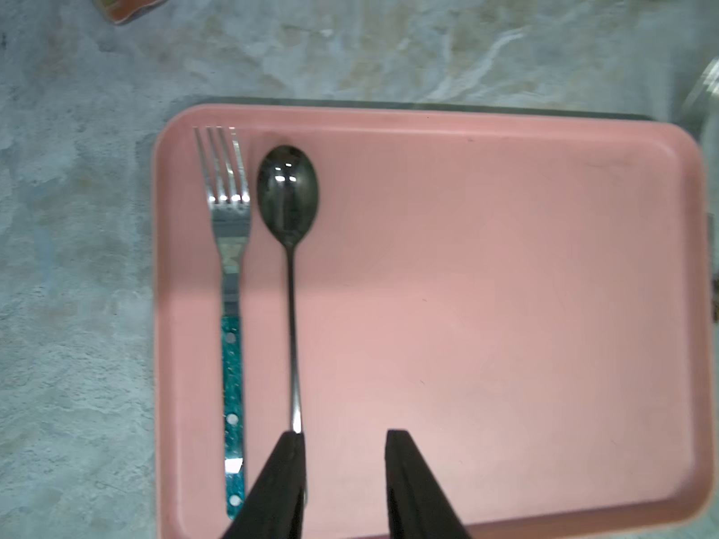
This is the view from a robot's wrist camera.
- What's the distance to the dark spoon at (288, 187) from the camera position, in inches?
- about 7.0 inches
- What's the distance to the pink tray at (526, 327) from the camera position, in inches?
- about 8.5 inches
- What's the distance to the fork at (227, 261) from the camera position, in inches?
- about 7.2 inches
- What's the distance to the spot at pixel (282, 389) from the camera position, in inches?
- about 7.5 inches
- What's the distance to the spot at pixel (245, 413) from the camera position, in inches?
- about 7.3 inches
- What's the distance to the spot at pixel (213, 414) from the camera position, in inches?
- about 7.2 inches
